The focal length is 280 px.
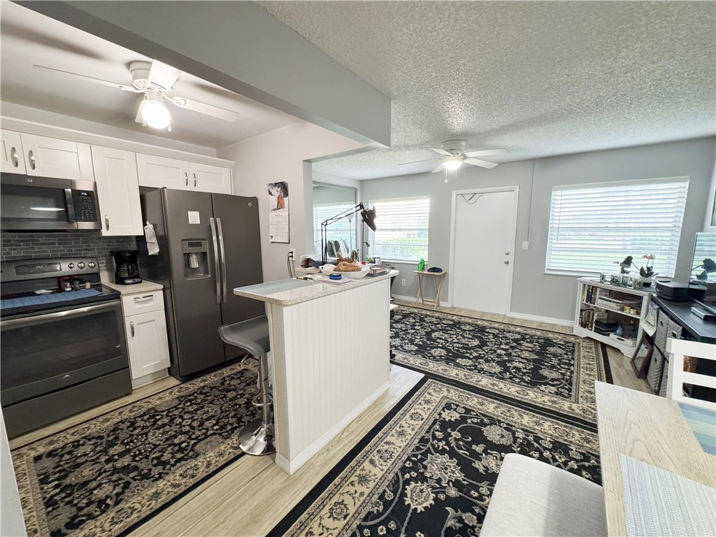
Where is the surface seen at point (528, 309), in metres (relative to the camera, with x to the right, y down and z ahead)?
(2.58, 0.62, 4.22)

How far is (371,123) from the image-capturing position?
200cm

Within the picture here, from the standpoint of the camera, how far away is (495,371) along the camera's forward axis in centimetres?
273

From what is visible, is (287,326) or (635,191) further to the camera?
(635,191)

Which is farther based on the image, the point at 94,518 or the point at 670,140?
the point at 670,140

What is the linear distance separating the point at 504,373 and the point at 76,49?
3.88 m

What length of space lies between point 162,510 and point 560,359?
3519mm

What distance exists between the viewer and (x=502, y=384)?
252 centimetres

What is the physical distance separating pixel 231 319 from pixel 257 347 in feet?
4.67

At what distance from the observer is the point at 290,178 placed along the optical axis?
8.87 feet

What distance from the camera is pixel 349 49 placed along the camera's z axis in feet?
5.00

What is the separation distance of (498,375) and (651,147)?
318 centimetres

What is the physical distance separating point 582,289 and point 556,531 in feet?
11.6

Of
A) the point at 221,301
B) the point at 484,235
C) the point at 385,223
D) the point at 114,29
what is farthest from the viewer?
the point at 385,223

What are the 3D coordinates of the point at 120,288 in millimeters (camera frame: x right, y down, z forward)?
(-2062, 173, 2422)

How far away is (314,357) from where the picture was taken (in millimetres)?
1707

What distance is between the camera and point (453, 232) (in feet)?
15.7

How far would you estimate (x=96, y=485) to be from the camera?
1.54 metres

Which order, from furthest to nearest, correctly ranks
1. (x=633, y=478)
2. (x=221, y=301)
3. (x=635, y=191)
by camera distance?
1. (x=635, y=191)
2. (x=221, y=301)
3. (x=633, y=478)

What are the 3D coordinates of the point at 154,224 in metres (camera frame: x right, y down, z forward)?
(-1.83, -0.39, 2.52)

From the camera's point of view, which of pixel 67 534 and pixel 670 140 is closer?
pixel 67 534

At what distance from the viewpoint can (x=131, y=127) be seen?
8.86 ft

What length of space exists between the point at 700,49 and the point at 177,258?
368 cm
